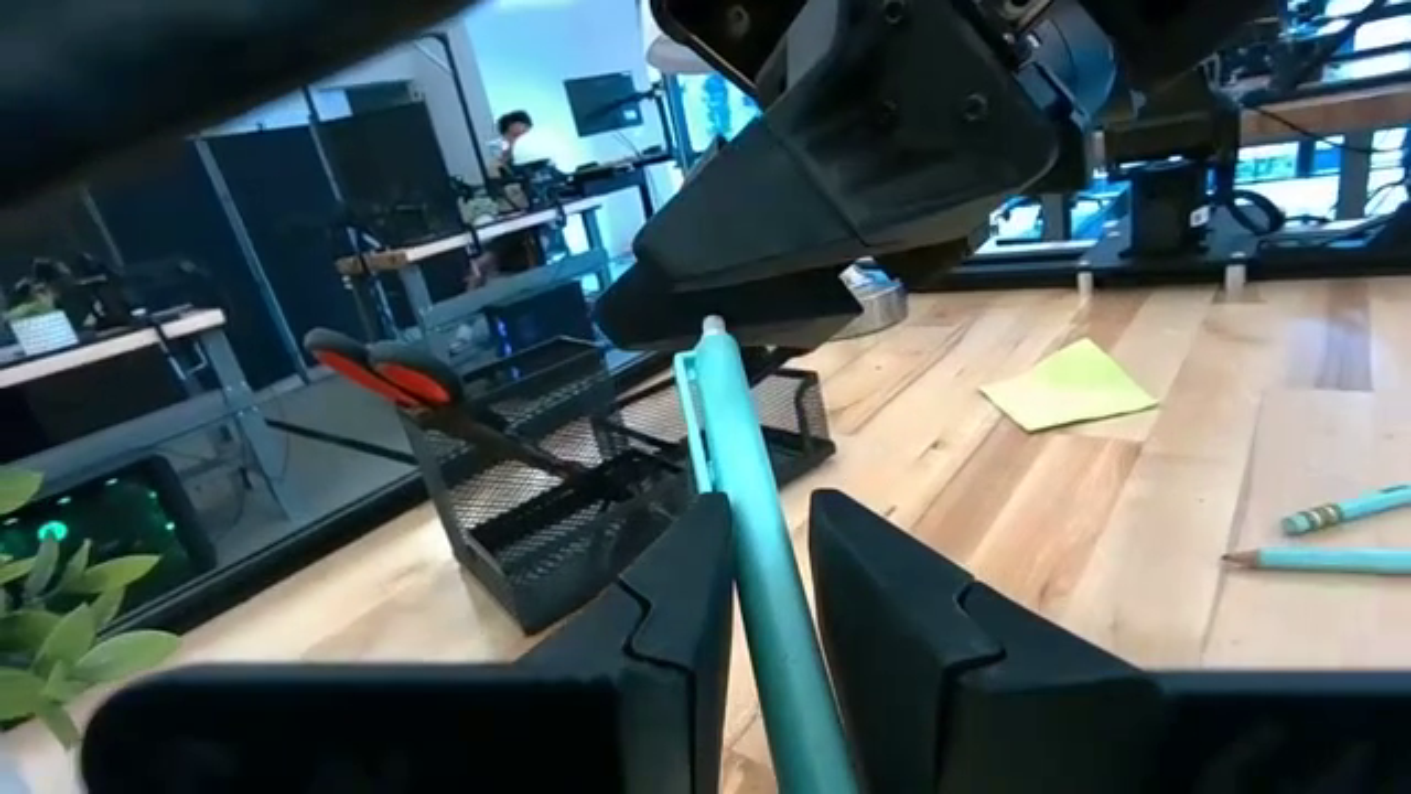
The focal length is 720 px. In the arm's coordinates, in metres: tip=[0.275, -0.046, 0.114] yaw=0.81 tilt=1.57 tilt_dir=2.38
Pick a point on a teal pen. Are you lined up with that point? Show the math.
Teal pen: at (746, 503)
Where the gripper would land if it went straight down: (775, 527)
Gap right in the picture ≈ -0.003 m
Gap up in the picture ≈ -0.001 m
Picture right, in the arm's axes = (cos(yaw), sin(yaw)) = (cos(0.81), sin(0.81)) = (0.689, 0.724)
Picture up, in the arm's axes = (-sin(yaw), cos(yaw)) = (-0.724, 0.689)
Move = gap right × picture right + gap up × picture up = -0.003 × (0.689, 0.724) + (-0.001) × (-0.724, 0.689) = (-0.001, -0.003) m
Target = tip + move = (0.275, -0.046) + (-0.001, -0.003) = (0.274, -0.049) m
Distance to move = √((-0.001)² + (-0.003)²) = 0.003 m
Lined up (within 0.02 m)? 0.003 < 0.02, so yes
